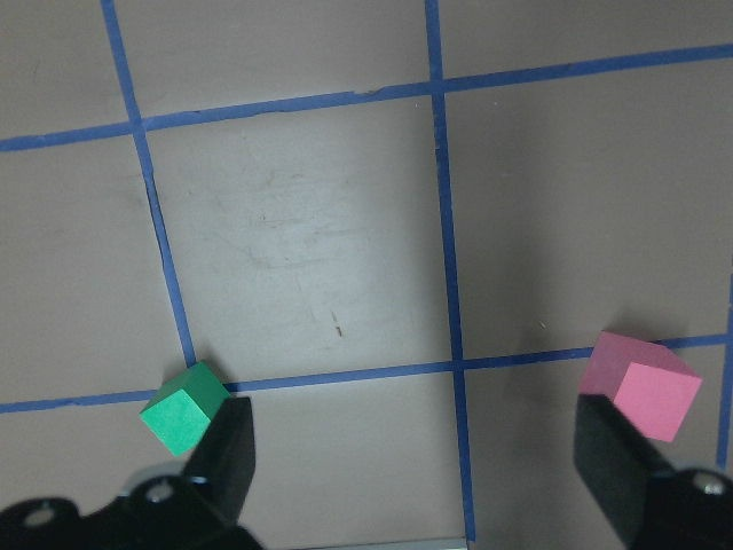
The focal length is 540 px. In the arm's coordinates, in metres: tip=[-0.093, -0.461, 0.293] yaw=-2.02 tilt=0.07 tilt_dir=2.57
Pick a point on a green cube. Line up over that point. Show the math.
Green cube: at (179, 413)
Spot straight below the gripper: (399, 222)
Gap right in the image ~ -0.183 m
Gap up in the image ~ -0.147 m
Image right, in the arm's axes = (cos(yaw), sin(yaw)) = (cos(-2.02), sin(-2.02)) = (-0.434, -0.901)
Image up, in the arm's axes = (-sin(yaw), cos(yaw)) = (0.901, -0.434)
Move = gap right * image right + gap up * image up = -0.183 * (-0.434, -0.901) + (-0.147) * (0.901, -0.434) = (-0.053, 0.229) m
Target = tip + move = (-0.093, -0.461) + (-0.053, 0.229) = (-0.146, -0.232) m
Distance to move = sqrt((-0.053)**2 + 0.229**2) = 0.235 m
Lined up before moving (within 0.02 m)? 0.235 >= 0.02, so no
